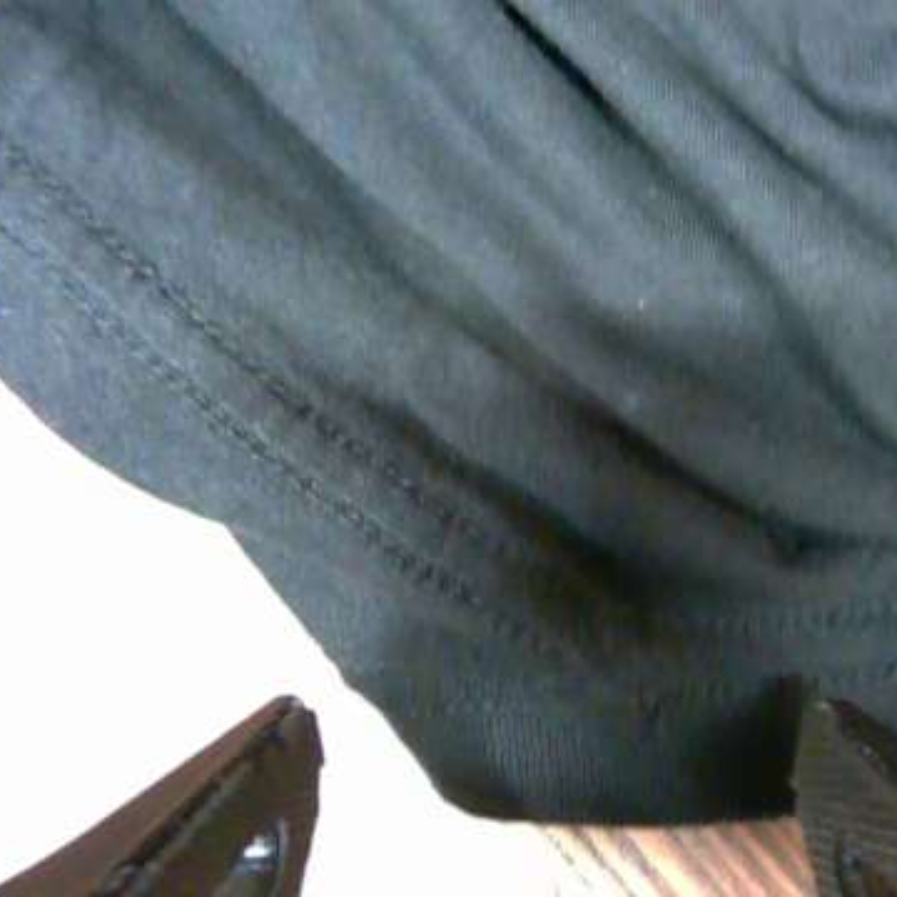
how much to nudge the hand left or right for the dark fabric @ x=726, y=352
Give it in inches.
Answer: Roughly 0.9in right for the dark fabric @ x=726, y=352.
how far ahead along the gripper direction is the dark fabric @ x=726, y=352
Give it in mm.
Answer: Around 32mm to go.
